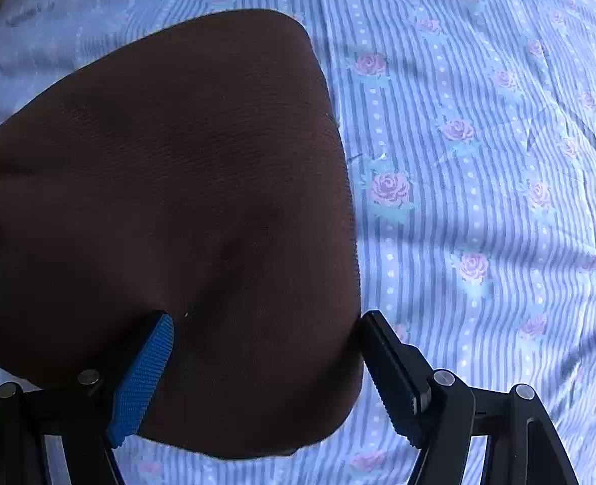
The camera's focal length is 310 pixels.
**Is the point at <309, 195> more than 2 in from where the picture was taken?**
yep

**What's the front-to-back distance from the point at <82, 88> to the point at <55, 53>, relative to the camera? Round it. Use a full sentence.**
Behind the point at <82, 88>, at a greater camera distance, sits the point at <55, 53>, by 4 in.

**Depth to the point at <120, 262>, please. Round it. Use a full sentence.**
Along the camera's viewing axis, the point at <120, 262> is 4 in out.

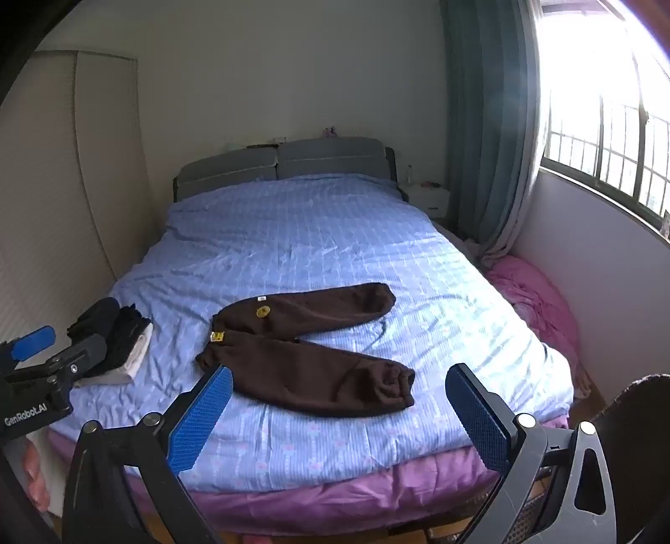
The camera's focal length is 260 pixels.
**Is the point at <388, 492> more than 7 in from where the picture was taken?**
yep

**Depth to the point at <201, 352>, please. Round it. Use a full sentence.**
Along the camera's viewing axis, the point at <201, 352> is 24 in out.

